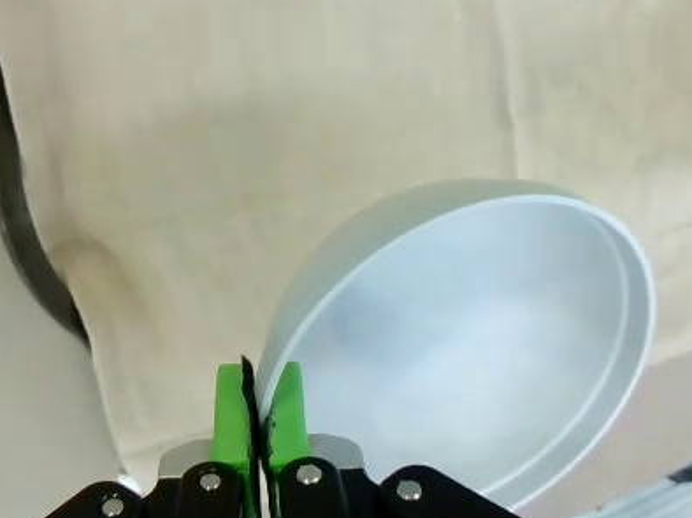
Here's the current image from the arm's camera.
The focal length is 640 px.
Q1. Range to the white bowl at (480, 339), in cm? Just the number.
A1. 18.2

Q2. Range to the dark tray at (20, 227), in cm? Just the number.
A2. 21.5

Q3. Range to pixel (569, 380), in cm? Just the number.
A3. 18.5

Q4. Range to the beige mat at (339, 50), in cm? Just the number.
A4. 23.8

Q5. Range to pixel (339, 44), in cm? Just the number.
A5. 23.8

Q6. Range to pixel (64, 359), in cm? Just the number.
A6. 27.4

